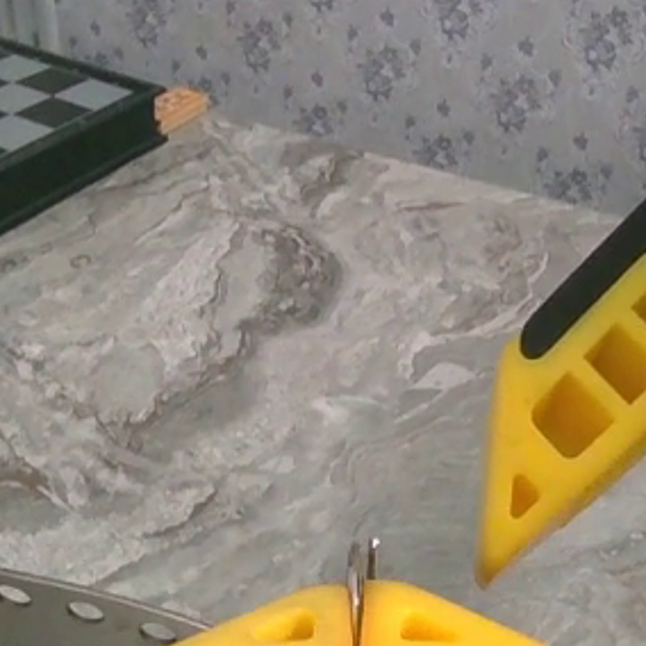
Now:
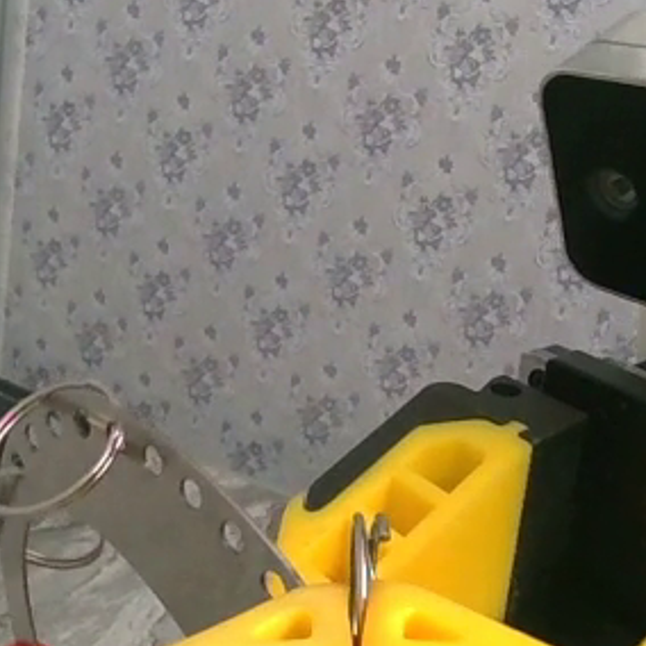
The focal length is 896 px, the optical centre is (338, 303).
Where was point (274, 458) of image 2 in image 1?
[339, 119]
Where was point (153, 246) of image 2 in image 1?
out of view
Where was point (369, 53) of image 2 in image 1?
out of view
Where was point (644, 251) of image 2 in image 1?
moved
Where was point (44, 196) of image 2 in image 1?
out of view
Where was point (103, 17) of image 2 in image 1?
out of view
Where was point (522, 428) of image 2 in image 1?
moved
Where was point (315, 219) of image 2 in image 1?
out of view
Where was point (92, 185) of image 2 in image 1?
out of view
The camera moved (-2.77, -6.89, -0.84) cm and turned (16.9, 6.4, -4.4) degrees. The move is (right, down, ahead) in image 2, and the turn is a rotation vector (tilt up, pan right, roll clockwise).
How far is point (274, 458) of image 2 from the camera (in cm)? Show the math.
In image 1: (339, 119)
Lens distortion: small
Corrected for the turn = (339, 119) rotated by (-16.9, -6.4, 4.4) degrees = (243, 383)
Disparity in y = 383 - 458 = -75 px
Pixels from centre = 383 - 303 = 80 px
Depth = (focal length × move down - pixels from centre × move ahead) / disparity = (896 × (-6.89) - 80 × (-0.84)) / (-75) = (-6173.44 - (-67.2)) / (-75) = -6106.24 / (-75) = 81.4 cm
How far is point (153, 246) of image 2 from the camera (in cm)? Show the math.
In image 1: out of view, so can't triangulate
Estimated depth ≈ 80.2 cm
